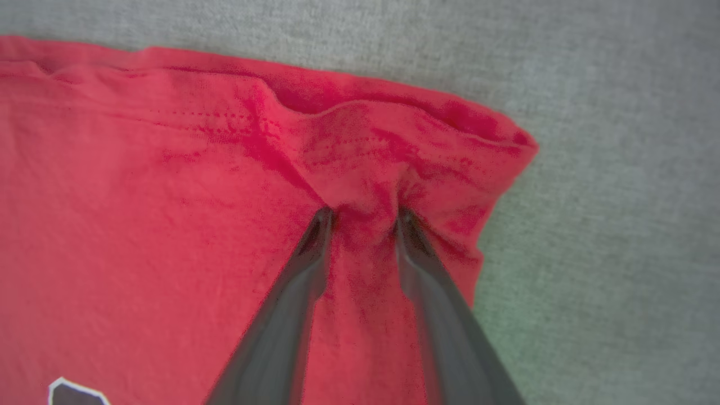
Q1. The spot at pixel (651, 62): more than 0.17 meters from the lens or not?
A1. nope

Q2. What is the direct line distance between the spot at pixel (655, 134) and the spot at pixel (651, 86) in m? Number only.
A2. 0.014

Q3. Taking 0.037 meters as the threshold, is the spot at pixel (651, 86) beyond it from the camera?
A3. yep

